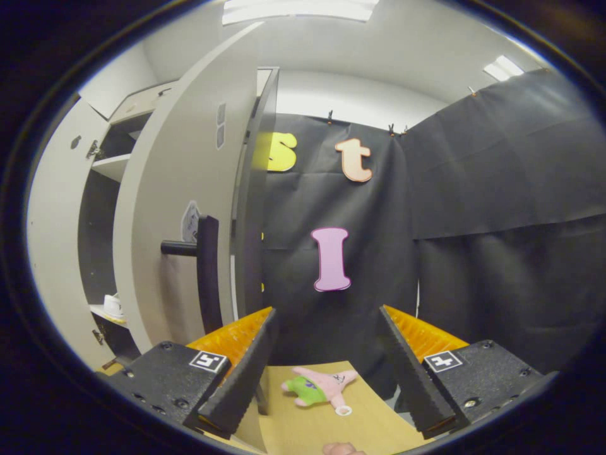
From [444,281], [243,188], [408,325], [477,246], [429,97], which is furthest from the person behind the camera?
[429,97]

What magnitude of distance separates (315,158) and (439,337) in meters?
0.981

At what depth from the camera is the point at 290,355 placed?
0.769 meters

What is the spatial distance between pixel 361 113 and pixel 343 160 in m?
0.452

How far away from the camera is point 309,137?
37.44 inches

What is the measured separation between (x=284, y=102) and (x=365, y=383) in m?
1.660

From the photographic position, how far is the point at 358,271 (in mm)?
865

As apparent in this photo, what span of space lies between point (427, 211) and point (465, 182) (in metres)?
0.255

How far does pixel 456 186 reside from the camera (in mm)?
634

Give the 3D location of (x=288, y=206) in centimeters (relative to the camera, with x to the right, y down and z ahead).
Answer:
(-6.3, -10.4, 87.6)

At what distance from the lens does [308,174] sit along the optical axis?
916 millimetres

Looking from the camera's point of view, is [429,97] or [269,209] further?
[429,97]

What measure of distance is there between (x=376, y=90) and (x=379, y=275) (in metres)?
1.416

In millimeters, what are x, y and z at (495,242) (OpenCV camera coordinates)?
(654, 56, 455)

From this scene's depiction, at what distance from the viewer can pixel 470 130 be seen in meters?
0.513

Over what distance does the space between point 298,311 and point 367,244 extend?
46.3 centimetres

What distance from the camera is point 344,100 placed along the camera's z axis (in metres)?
1.030

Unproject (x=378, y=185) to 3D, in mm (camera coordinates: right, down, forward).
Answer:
(366, -237, 923)

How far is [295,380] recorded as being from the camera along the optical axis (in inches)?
19.91

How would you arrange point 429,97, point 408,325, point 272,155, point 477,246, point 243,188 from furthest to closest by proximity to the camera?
1. point 429,97
2. point 272,155
3. point 477,246
4. point 243,188
5. point 408,325

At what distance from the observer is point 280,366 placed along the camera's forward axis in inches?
29.42

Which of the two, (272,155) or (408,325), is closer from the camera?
(408,325)

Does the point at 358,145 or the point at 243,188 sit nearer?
the point at 243,188
